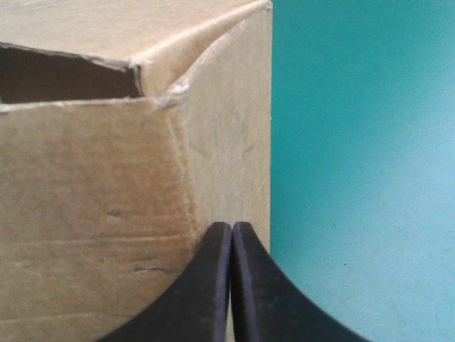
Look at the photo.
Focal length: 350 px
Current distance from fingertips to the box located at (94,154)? 0.058 metres
